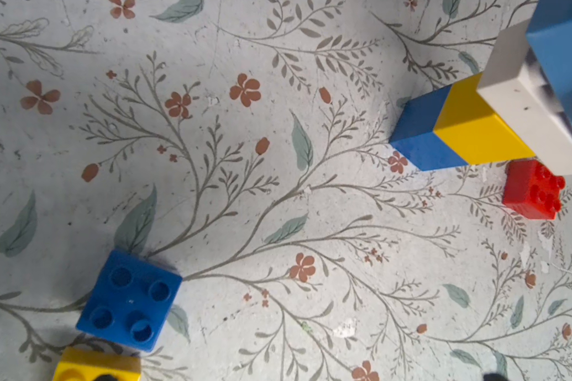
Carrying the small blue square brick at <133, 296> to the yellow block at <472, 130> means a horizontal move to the right in the frame.
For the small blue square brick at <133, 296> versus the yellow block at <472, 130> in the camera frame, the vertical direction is down.
